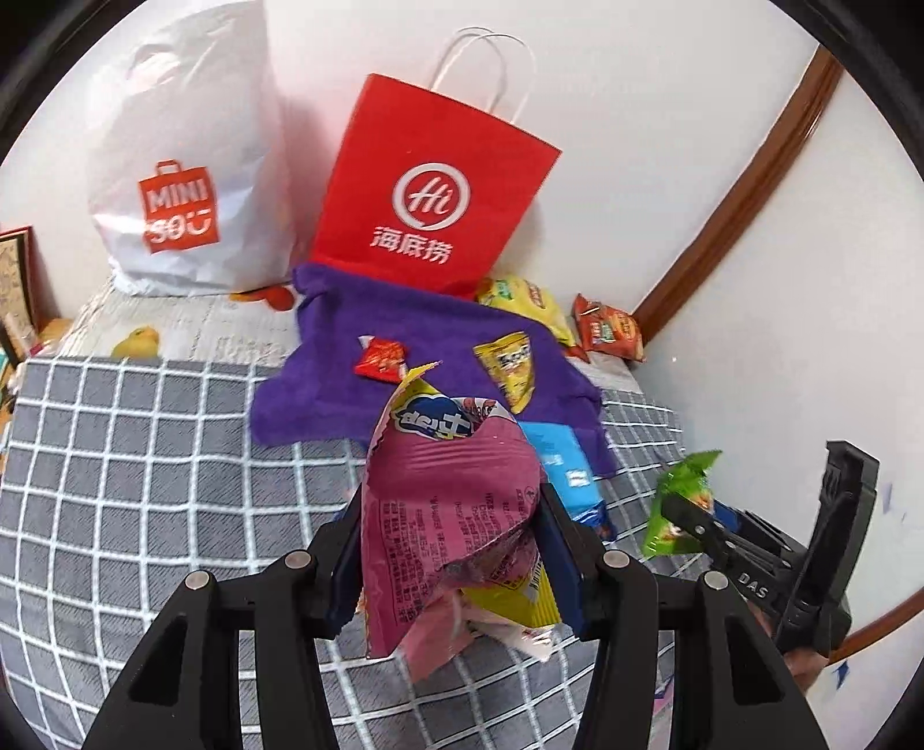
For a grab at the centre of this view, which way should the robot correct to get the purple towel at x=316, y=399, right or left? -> left
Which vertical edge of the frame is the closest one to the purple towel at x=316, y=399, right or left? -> left
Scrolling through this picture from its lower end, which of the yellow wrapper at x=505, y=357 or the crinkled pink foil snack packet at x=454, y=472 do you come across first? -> the crinkled pink foil snack packet
